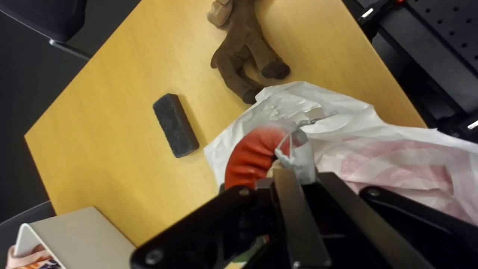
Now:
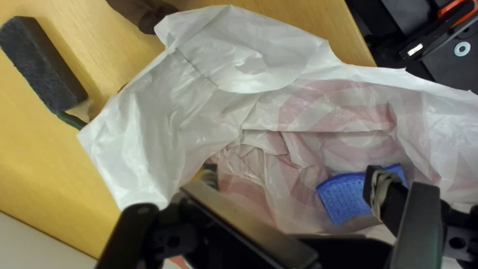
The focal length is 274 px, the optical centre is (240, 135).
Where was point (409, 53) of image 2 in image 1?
[469, 128]
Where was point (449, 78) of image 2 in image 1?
out of view
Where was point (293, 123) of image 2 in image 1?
[354, 174]
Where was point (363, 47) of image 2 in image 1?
[418, 119]
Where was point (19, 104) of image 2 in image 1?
[153, 150]
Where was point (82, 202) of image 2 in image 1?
hidden
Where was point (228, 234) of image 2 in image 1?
on the gripper
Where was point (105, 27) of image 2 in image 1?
[219, 100]
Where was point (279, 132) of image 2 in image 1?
hidden
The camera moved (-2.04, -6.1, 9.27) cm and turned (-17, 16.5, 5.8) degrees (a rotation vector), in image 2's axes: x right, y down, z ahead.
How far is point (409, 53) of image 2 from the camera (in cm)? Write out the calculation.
Match in image 1: (469, 128)
Lens distortion: small
Corrected for the turn = (469, 128) rotated by (17, -16.5, -5.8) degrees = (362, 34)
Shift in x = 362 - 409 = -47 px
Pixels from centre = 362 - 240 = 122 px
Depth = (focal length * move right - pixels from centre * move ahead) / shift = (274 * (-2.04) - 122 * 9.27) / (-47) = (-558.96 - 1130.94) / (-47) = -1689.9 / (-47) = 36.0 cm
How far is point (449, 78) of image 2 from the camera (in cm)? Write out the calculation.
Match in image 1: out of view, so can't triangulate
Depth ~ 39.5 cm
